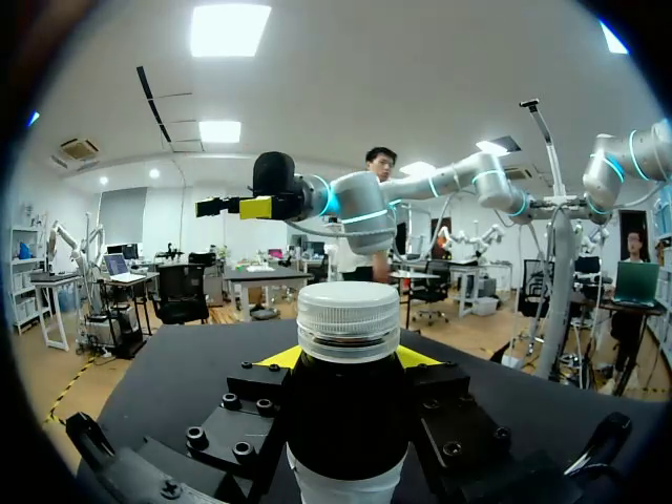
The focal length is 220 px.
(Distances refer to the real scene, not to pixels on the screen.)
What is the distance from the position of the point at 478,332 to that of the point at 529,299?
0.941m

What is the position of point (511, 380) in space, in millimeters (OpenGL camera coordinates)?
(296, -213, -263)

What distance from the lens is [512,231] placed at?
385.8 cm

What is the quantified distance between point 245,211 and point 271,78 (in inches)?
68.64

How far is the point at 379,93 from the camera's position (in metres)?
1.536

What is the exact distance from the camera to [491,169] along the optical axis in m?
0.529

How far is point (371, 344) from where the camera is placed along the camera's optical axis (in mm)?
80

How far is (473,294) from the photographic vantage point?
146.23 inches

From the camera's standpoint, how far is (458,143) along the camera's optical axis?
227.3 centimetres

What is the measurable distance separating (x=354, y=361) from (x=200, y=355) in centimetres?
45.2

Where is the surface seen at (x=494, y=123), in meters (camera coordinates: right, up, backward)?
(1.622, 1.466, -1.648)

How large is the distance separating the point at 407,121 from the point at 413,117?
9.2cm

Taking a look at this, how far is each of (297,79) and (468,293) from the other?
4265mm

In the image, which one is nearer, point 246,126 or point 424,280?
point 246,126

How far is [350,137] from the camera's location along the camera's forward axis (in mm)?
2335

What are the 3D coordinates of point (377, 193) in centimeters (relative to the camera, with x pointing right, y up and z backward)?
(7.3, 14.1, -45.9)

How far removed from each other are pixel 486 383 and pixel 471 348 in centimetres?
241.8

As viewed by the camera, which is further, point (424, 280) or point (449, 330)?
point (424, 280)

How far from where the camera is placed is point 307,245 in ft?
13.964

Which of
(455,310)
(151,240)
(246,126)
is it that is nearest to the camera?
(246,126)

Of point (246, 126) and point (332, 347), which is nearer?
point (332, 347)

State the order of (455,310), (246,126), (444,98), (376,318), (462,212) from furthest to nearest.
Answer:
(462,212), (455,310), (246,126), (444,98), (376,318)

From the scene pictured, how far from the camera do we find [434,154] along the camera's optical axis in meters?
2.713
